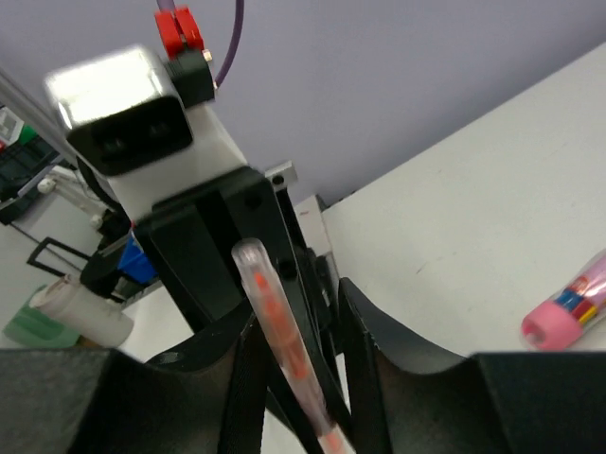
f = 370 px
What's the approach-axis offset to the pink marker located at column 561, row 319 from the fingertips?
Looks like 7.8 centimeters.
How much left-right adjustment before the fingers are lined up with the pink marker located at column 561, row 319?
About 23.7 centimeters right.
